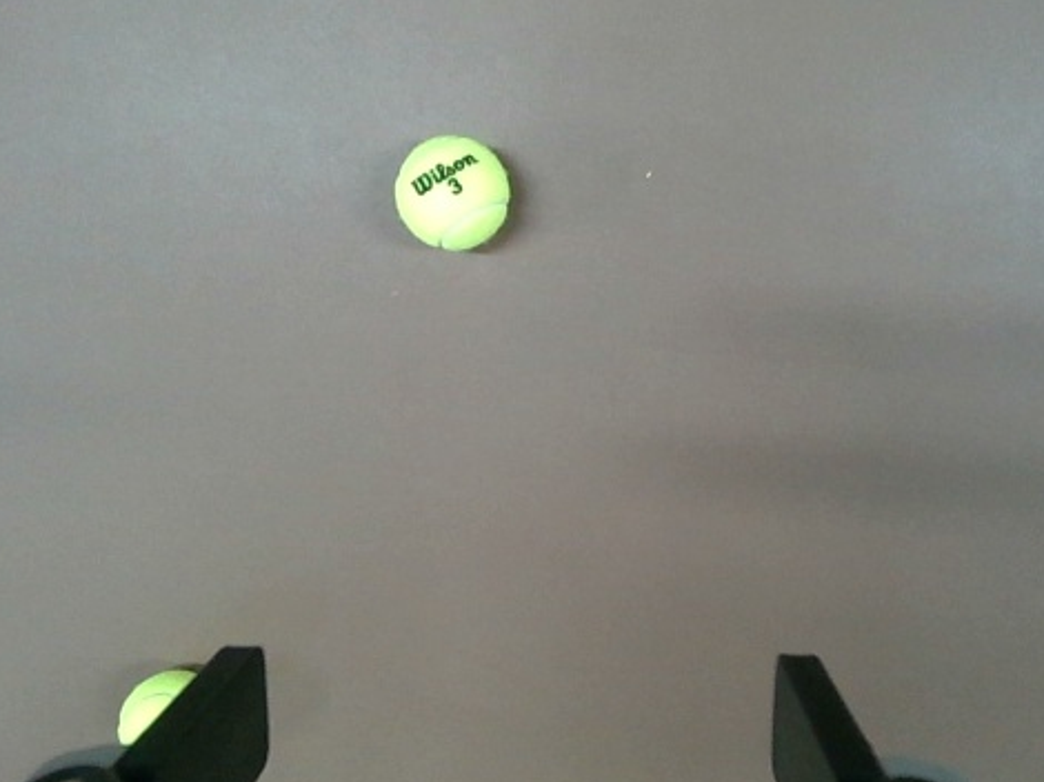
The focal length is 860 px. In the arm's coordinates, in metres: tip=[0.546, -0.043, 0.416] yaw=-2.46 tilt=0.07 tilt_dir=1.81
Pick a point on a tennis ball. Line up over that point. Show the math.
Tennis ball: pixel (452, 181)
Spot straight below the gripper: (580, 373)
Error right in the picture ≈ -0.071 m
Error up in the picture ≈ 0.124 m
Picture right, in the arm's axes = (cos(yaw), sin(yaw)) = (cos(-2.46), sin(-2.46)) = (-0.777, -0.630)
Picture up, in the arm's axes = (-sin(yaw), cos(yaw)) = (0.630, -0.777)
Move = error right · picture right + error up · picture up = -0.071 · (-0.777, -0.630) + 0.124 · (0.630, -0.777) = (0.133, -0.052) m
Goal = tip + move = (0.546, -0.043) + (0.133, -0.052) = (0.679, -0.095) m
Length of the move = √(0.133² + (-0.052)²) = 0.143 m
Lined up to begin with (within 0.02 m)? 0.143 ≥ 0.02, so no
